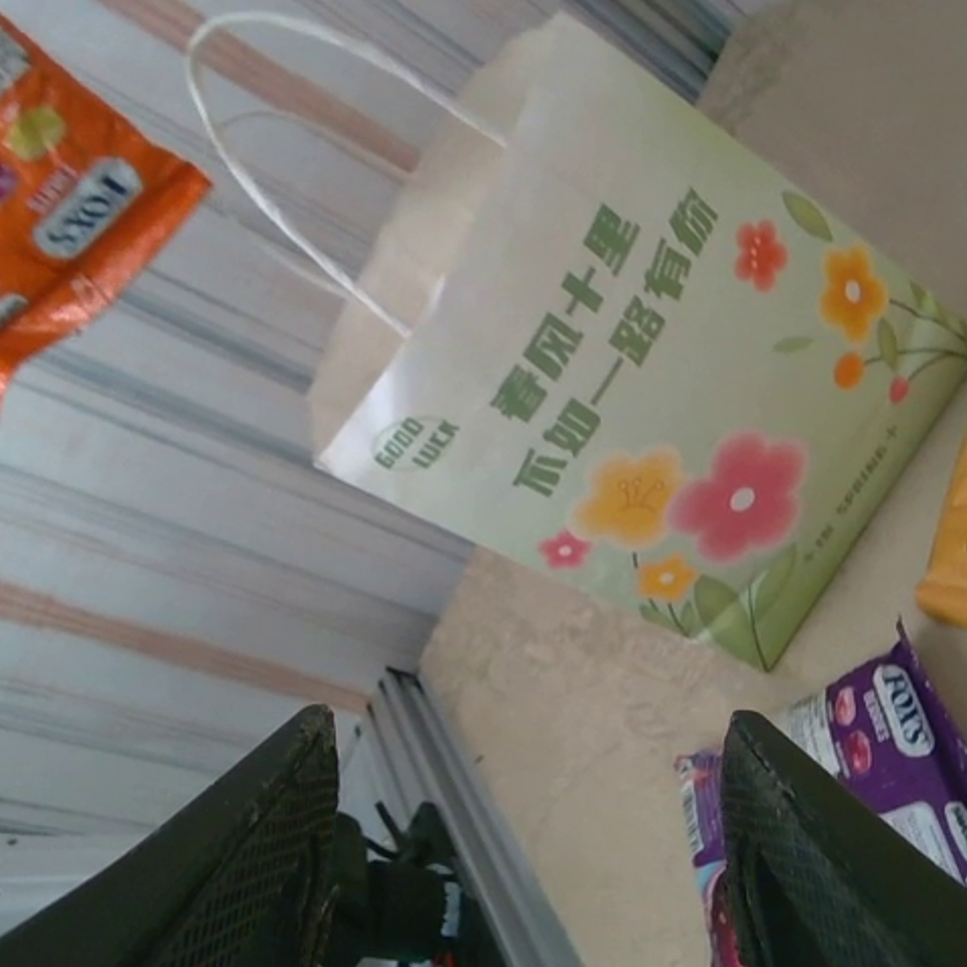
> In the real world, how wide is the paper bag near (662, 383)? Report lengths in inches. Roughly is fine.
Looks like 8 in.
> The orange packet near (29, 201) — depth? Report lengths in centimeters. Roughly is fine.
The orange packet near (29, 201) sits about 26 cm away.
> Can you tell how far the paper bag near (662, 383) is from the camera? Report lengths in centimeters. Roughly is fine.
Looks like 32 cm.
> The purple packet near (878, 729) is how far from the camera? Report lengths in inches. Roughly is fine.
It's 13 in away.
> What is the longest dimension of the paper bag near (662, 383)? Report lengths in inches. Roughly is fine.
Looks like 12 in.
